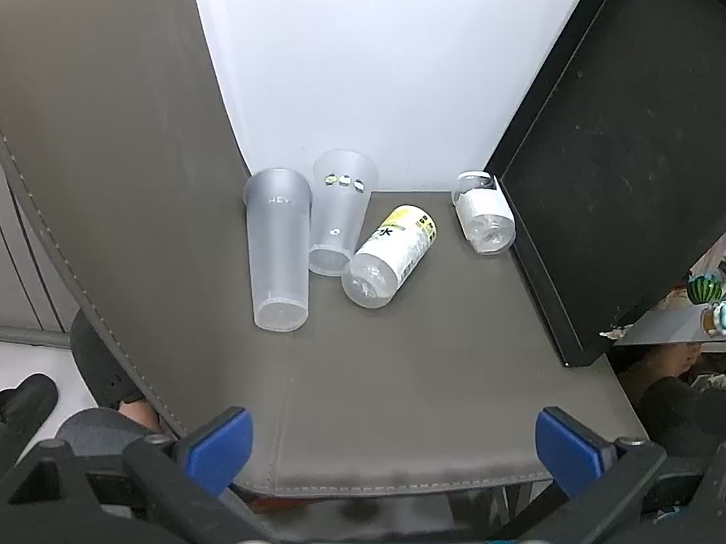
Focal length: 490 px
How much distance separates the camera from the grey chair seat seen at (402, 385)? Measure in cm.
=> Approximately 46.5 cm
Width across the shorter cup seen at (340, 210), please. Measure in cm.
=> Approximately 6.3 cm
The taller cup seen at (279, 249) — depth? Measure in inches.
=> Approximately 19.3 in
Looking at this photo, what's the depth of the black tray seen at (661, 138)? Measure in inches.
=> Approximately 17.0 in
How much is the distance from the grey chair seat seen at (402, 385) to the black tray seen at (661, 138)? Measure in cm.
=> Approximately 37.1 cm
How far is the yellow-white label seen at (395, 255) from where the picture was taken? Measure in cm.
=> Approximately 51.6 cm
